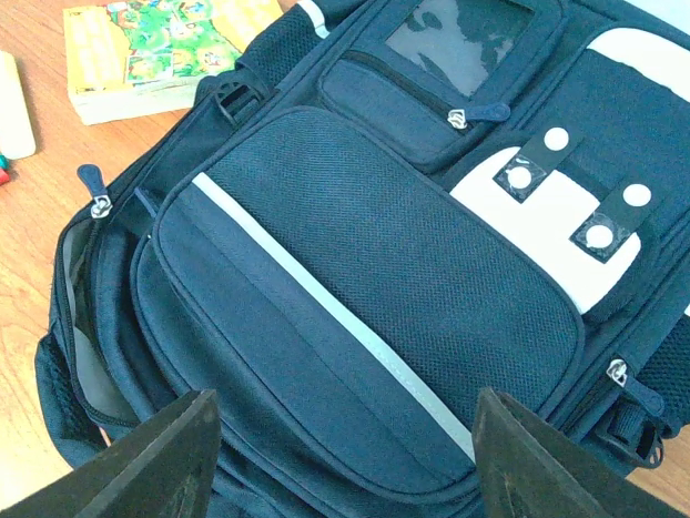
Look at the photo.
(1) Quick one: depth of the spot at (597, 405) in mm? No need to be exact. Number only.
Solution: 244
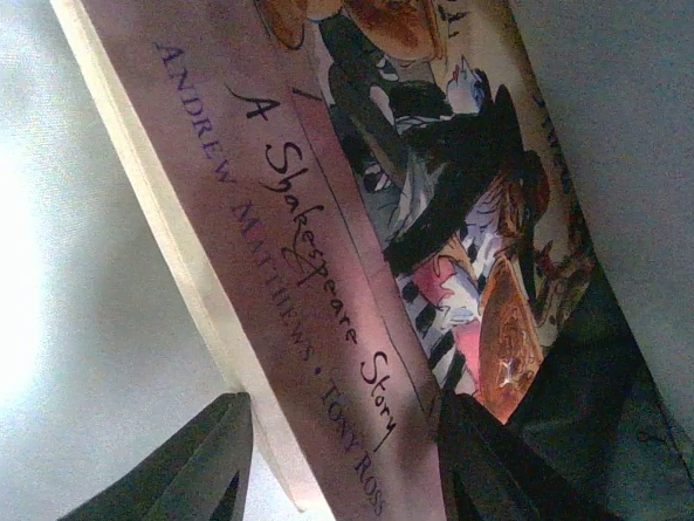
(2) Quick one: depth of the spot at (224, 213) in mm? No need to be exact. Number only.
Solution: 81
